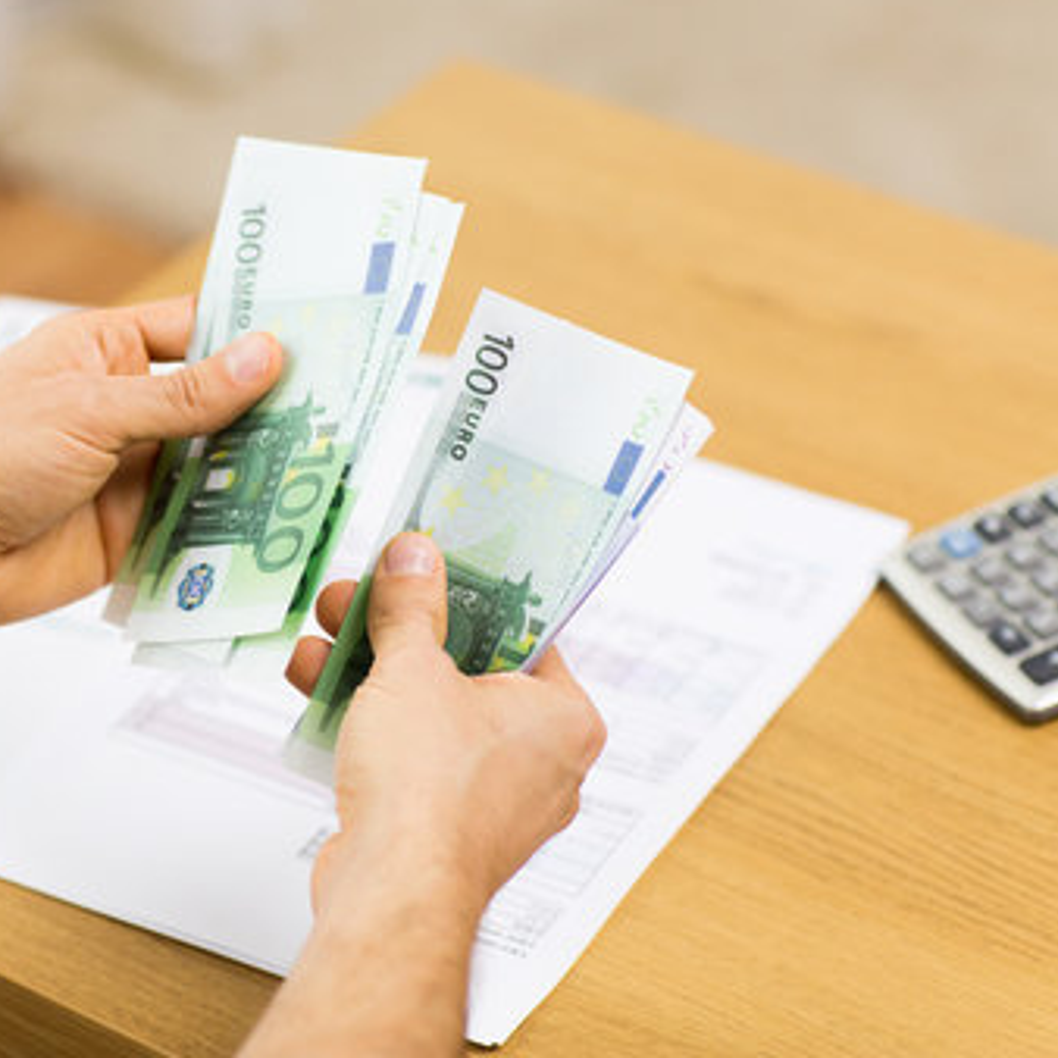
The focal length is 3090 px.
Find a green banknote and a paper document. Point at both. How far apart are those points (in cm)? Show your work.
Green banknote: pixel (514, 493), depth ≈ 82.8 cm
Paper document: pixel (255, 827), depth ≈ 85.4 cm
Difference in the image plane ≈ 11.6 cm
Depth difference = 85.4 - 82.8 = 2.6 cm
Total distance = sqrt(difference in the image plane^2 + depth difference^2) = sqrt(11.6^2 + 2.6^2) = 11.9 cm
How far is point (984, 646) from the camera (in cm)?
88.2
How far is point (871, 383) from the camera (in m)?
0.978
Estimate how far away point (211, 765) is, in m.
0.874
